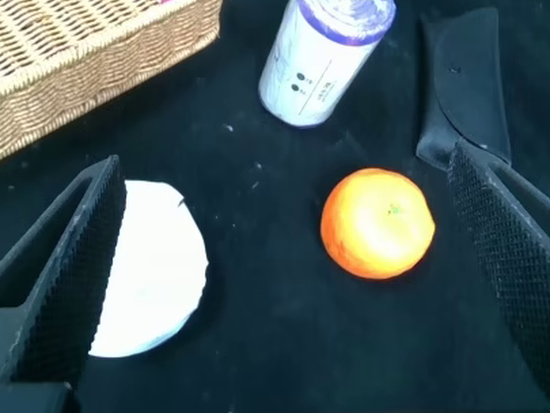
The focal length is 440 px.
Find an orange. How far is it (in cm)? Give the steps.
Location: (378, 223)
Edge pixels: (337, 263), (415, 185)
Apparent size = √((415 - 337)² + (263 - 185)²) = 110 px
Real size ≈ 7.4 cm
Distance from the camera = focal length × real size / apparent size = 440 × 7.4 / 110 = 29.6 cm
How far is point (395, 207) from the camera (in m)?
0.284
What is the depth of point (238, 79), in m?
0.358
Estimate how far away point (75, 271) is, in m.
0.088
